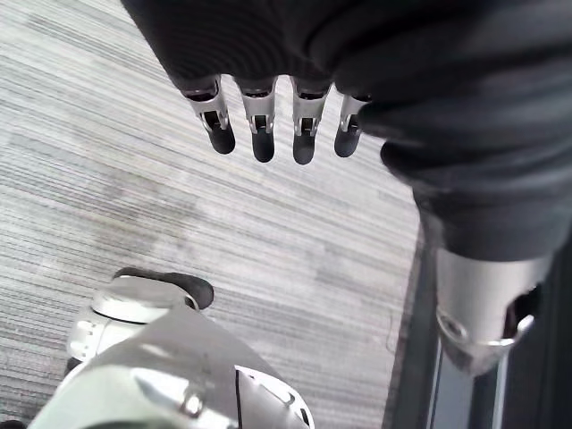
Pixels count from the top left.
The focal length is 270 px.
Now determine: pixel (487, 185) or pixel (255, 172), which is farther from the camera?
Answer: Pixel (255, 172).
For this image, is pixel (483, 231) less than 5 cm away from the camera?
Answer: No.
How far is pixel (77, 234) away from pixel (255, 172)? Report lengths in centimetres.
Answer: Approx. 37.1 cm.
Out of pixel (355, 383) and pixel (77, 234), which is closer in?
Answer: Pixel (77, 234).
How much distance separates the camera from pixel (438, 399)? Report lengths in centimetres.
Answer: Approx. 55.7 cm.
What distance is pixel (361, 254) from the camera at? Report lengths in centimetres.
Answer: Approx. 70.8 cm.
Can you estimate how far pixel (487, 185) is from pixel (438, 399)? Report lengths in centimetres.
Answer: Approx. 66.8 cm.
how far is it pixel (355, 383) to pixel (483, 231)
Report lengths in centimetres.
Answer: Approx. 70.3 cm.
